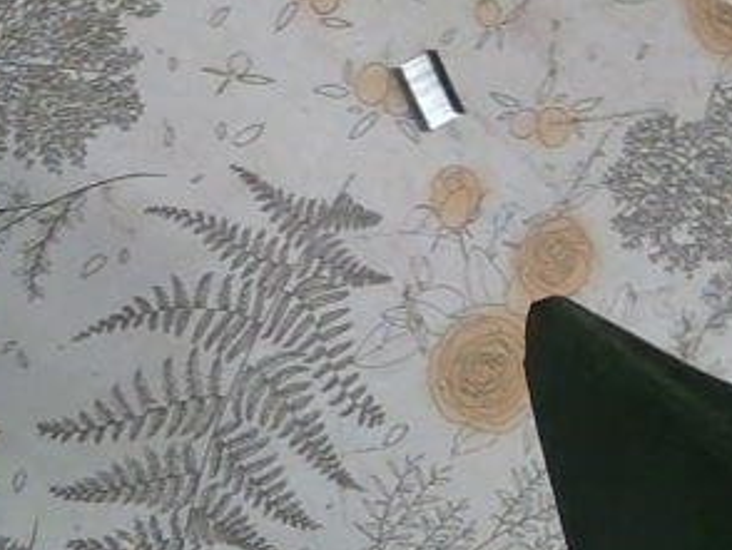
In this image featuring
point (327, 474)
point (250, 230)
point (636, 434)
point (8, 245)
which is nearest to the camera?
point (636, 434)

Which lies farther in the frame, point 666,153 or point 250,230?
point 666,153

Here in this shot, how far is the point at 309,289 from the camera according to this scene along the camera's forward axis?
0.978ft

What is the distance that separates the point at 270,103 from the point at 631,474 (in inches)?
7.60

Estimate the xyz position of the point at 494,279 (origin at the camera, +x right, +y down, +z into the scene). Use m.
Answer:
(0.040, 0.001, 0.316)

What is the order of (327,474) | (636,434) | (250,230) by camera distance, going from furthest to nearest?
(327,474)
(250,230)
(636,434)

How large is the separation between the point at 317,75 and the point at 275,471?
0.401 ft

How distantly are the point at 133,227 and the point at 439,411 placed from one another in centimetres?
11.4

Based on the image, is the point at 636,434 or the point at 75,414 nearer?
the point at 636,434

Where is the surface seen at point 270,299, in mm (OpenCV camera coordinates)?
(-30, 7, 295)

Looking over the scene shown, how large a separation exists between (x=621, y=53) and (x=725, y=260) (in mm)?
79

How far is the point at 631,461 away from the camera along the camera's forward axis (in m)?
0.116

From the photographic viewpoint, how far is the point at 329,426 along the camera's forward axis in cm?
30.7

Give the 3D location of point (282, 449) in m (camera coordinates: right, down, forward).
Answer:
(-0.026, 0.053, 0.304)

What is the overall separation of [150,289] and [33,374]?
0.138ft

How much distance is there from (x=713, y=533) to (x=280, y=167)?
208mm

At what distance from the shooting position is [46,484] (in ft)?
0.932

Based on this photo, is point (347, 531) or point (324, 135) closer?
point (324, 135)

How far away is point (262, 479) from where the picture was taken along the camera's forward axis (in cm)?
30.4

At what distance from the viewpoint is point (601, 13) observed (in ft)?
1.022

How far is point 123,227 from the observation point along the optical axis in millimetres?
278

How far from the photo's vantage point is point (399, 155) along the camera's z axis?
0.299 metres

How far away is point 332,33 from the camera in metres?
0.287
